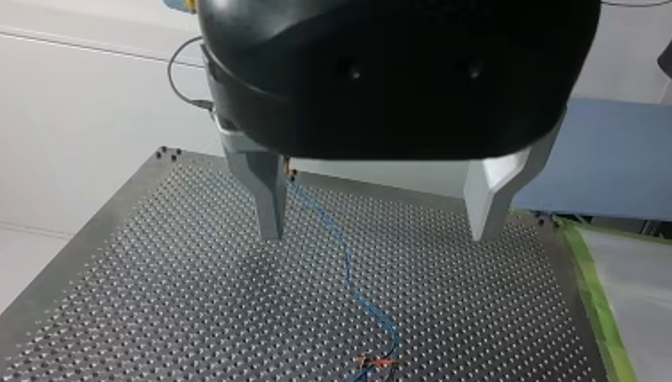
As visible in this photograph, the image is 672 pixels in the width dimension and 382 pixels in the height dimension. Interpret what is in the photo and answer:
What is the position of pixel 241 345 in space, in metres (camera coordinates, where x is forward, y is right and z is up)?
(0.684, -0.120, -0.196)

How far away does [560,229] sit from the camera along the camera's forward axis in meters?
1.05

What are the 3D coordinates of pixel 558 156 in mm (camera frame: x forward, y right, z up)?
(1166, 478, 74)

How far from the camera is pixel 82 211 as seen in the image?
1.80 metres

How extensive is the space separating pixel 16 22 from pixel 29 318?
1229mm

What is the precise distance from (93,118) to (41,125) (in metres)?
0.18

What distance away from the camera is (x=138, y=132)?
1.63 metres

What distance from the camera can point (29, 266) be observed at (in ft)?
5.70

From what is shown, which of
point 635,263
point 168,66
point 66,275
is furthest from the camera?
point 168,66

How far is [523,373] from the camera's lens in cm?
70.9

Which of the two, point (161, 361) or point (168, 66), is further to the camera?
point (168, 66)

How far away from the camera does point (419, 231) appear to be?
97.9cm

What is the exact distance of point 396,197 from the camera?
1073mm

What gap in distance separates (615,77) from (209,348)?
4.274ft

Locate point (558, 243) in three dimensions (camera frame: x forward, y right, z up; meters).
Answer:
(1.007, 0.414, -0.098)

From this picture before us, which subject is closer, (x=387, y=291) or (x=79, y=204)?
(x=387, y=291)

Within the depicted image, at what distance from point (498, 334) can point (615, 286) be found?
0.29m

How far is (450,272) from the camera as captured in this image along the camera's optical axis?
0.88 meters

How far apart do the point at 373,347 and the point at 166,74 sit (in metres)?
1.10

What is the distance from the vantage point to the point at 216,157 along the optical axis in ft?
3.65

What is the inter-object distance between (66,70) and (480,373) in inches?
55.56

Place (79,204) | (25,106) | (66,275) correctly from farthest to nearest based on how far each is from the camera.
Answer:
(79,204) > (25,106) > (66,275)

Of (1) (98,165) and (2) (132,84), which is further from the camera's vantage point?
(1) (98,165)
